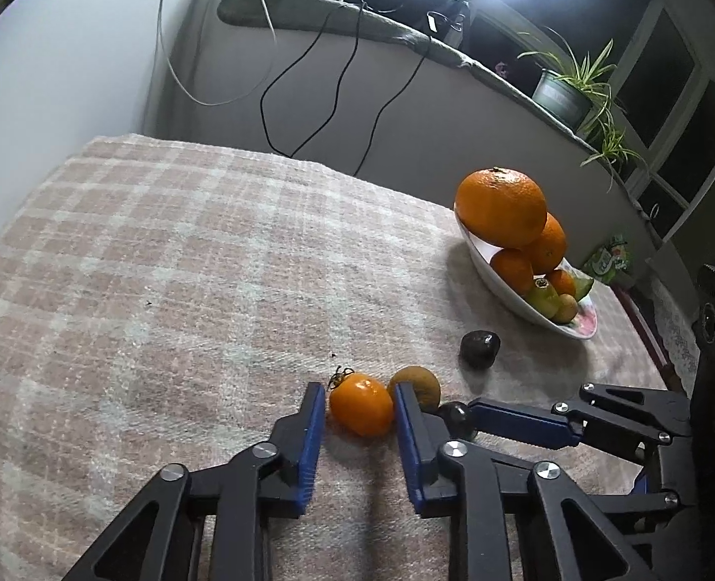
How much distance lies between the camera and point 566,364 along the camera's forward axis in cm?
22.3

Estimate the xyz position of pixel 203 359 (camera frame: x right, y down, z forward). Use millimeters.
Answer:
(-67, 29, 120)

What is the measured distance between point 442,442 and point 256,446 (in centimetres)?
5.4

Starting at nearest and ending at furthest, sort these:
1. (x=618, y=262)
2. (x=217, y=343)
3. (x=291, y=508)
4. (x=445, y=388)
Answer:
(x=291, y=508), (x=217, y=343), (x=445, y=388), (x=618, y=262)

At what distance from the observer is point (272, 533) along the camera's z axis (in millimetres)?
82

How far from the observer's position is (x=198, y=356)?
0.120 m

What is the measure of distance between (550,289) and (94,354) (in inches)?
11.80

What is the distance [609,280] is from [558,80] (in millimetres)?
617

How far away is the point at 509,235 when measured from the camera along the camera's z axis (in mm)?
205

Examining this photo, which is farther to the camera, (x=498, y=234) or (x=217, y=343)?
(x=498, y=234)

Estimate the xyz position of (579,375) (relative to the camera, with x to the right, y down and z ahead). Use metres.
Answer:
(0.201, 0.073, 0.221)

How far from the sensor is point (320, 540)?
86mm

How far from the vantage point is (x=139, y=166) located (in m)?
0.190

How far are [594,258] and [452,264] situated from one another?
893 millimetres

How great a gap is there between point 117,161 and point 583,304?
450 mm

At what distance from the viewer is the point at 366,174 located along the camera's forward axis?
587 millimetres

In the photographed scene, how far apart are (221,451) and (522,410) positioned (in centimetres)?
13.3

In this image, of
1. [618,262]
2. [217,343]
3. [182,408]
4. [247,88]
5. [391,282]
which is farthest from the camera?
[618,262]

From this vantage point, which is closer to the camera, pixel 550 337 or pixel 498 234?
pixel 498 234

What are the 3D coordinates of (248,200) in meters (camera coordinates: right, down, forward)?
(-0.078, -0.065, 0.207)

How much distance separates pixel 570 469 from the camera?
14.4 centimetres

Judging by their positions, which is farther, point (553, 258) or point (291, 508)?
point (553, 258)

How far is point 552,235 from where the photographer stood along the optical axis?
0.233m
